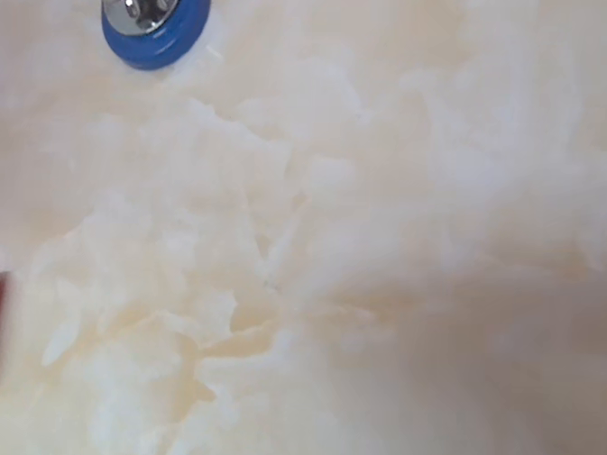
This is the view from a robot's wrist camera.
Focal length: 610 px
Operator: How far does the camera sit from pixel (228, 300)? Answer in a sentence.
Robot: The estimated depth of pixel (228, 300) from the camera is 17 cm.
Operator: How far does the camera sit from pixel (315, 360)? Answer in a sentence.
Robot: The estimated depth of pixel (315, 360) from the camera is 16 cm.
Operator: How far does the camera sit from pixel (395, 310)? Answer in a sentence.
Robot: The estimated depth of pixel (395, 310) from the camera is 15 cm.
Operator: How far does the camera sit from pixel (461, 225)? Answer in a sentence.
Robot: The estimated depth of pixel (461, 225) from the camera is 15 cm.
Operator: How far does the camera sit from pixel (335, 359)? Answer in a sentence.
Robot: The estimated depth of pixel (335, 359) from the camera is 16 cm.
Operator: How far does the camera sit from pixel (392, 143)? Answer in a sentence.
Robot: The estimated depth of pixel (392, 143) from the camera is 16 cm.
